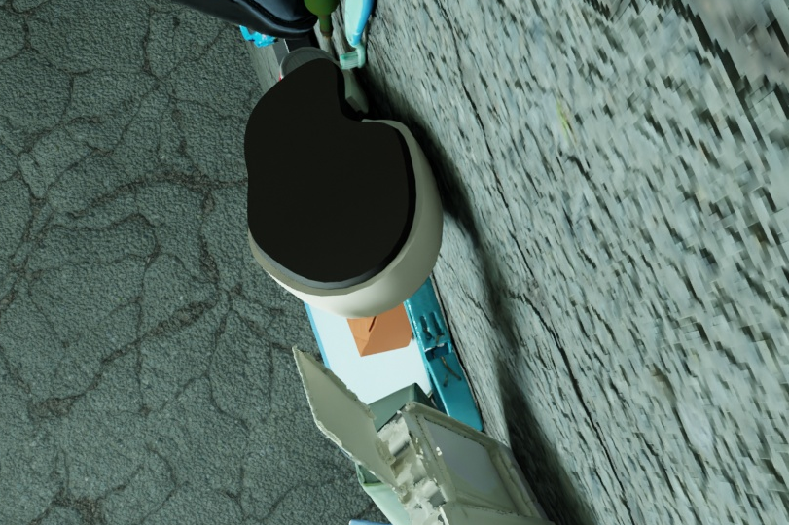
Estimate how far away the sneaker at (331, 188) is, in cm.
57.4
